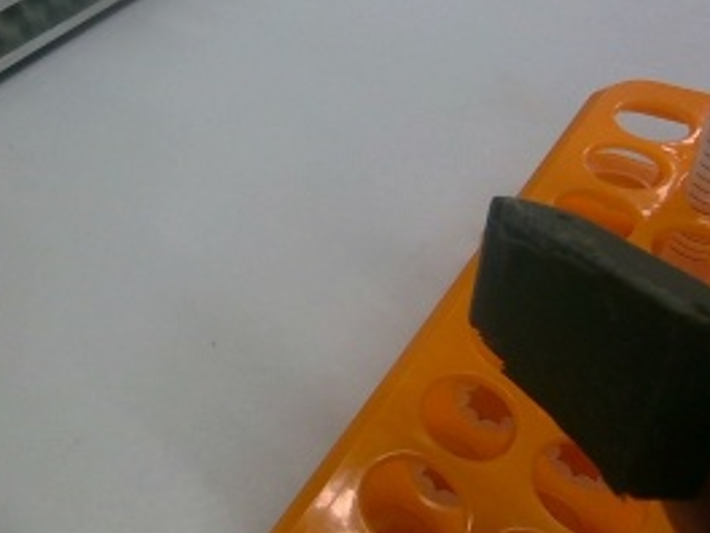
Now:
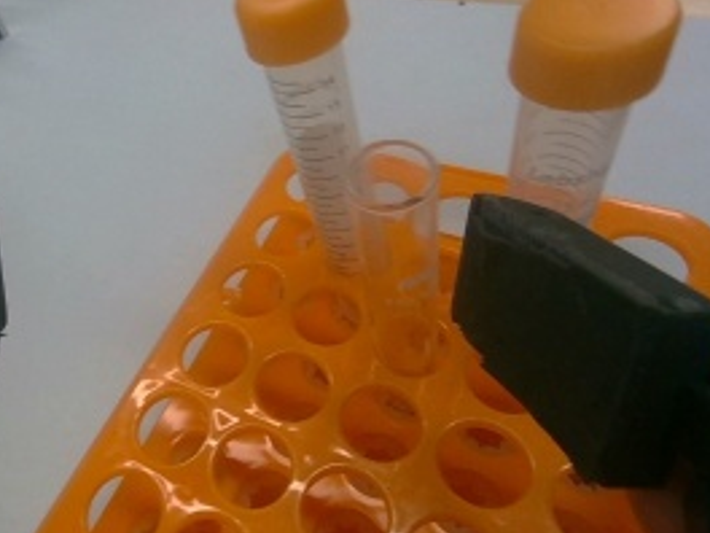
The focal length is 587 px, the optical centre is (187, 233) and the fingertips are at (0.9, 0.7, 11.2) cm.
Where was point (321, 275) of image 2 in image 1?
[682, 212]
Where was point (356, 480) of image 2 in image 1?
out of view
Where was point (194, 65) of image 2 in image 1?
[422, 12]
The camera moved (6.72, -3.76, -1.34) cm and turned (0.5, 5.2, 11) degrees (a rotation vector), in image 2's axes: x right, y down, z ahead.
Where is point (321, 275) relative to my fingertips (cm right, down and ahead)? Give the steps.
Same point in image 1: (682, 212)
Lens distortion: small
With the camera's turn undone = (682, 212) rotated by (-0.5, -5.2, -11) degrees = (586, 136)
Shift in x = 586 − 321 = 265 px
Pixels from centre = 586 − 187 = 399 px
Depth = (focal length × move right − pixels from centre × move ahead) / shift = (587 × 6.72 − 399 × (-1.34)) / 265 = (3944.64 − (-534.66)) / 265 = 4479.3 / 265 = 16.9 cm
Right of the camera = (x − centre x) × depth / focal length = (321 − 187) × 16.9 / 587 = 3.9 cm
Down from the camera = (y − centre y) × depth / focal length = (275 − 233) × 16.9 / 587 = 1.2 cm
Offset = (right, down, depth) − fingertips = (3.9, 1.2, 16.9) − (0.9, 0.7, 11.2) = (3.0, 0.5, 5.7) cm
Would the fingertips close on that exact spot? no
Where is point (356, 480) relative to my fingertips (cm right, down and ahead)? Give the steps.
Same point in image 1: out of view, so can't triangulate
Depth by eye ≈ 13.0 cm
Right of the camera = (x − centre x) × depth / focal length = (356 − 187) × 13.0 / 587 = 3.7 cm
Down from the camera = (y − centre y) × depth / focal length = (480 − 233) × 13.0 / 587 = 5.5 cm
Offset = (right, down, depth) − fingertips = (3.7, 5.5, 13.0) − (0.9, 0.7, 11.2) = (2.8, 4.8, 1.8) cm
Would the fingertips close on that exact spot? no
